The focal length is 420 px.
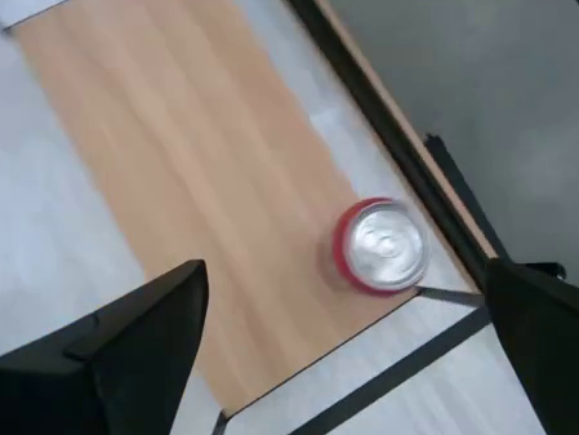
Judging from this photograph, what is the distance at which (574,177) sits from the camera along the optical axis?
4.263ft

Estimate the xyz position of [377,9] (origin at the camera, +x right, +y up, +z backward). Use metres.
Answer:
(0.285, 0.673, -1.341)

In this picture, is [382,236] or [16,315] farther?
[16,315]

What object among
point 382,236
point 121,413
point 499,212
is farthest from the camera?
point 499,212

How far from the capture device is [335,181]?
0.390 m

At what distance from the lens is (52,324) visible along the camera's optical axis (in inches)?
15.87

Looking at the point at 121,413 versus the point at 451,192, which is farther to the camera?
the point at 451,192

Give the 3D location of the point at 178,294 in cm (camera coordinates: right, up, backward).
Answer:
(-2.3, -1.6, -8.7)

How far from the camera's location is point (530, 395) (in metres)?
0.089

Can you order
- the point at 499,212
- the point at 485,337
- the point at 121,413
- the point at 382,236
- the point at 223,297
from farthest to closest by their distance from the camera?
the point at 499,212 > the point at 485,337 > the point at 223,297 > the point at 382,236 > the point at 121,413

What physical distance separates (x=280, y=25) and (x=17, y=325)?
39.9cm

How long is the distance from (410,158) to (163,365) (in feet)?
1.281

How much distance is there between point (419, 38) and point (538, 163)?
0.556 metres

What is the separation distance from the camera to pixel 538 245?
1267mm

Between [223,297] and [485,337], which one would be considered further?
[485,337]

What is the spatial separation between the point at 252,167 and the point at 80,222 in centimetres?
18.0

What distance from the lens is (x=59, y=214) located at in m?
0.419

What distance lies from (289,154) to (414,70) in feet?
3.576

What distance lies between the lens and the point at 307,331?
0.368 meters

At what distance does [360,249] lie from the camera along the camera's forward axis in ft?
0.841

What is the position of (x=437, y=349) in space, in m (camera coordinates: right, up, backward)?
(0.150, -0.133, -0.417)

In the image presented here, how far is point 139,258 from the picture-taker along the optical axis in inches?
14.63

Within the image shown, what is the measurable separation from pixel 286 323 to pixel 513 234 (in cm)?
113.9
